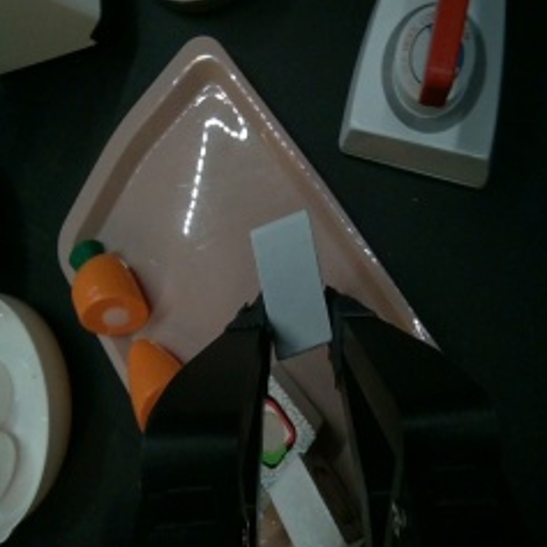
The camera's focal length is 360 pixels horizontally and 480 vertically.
camera range to the spot at (151,363) (mm): 208
the spot at (435,188) distance from viewpoint (mm): 194
camera-to-spot at (287,278) distance (mm): 124
foreground pick, the spot at (372,1) vs the spot at (125,536): spot at (372,1)
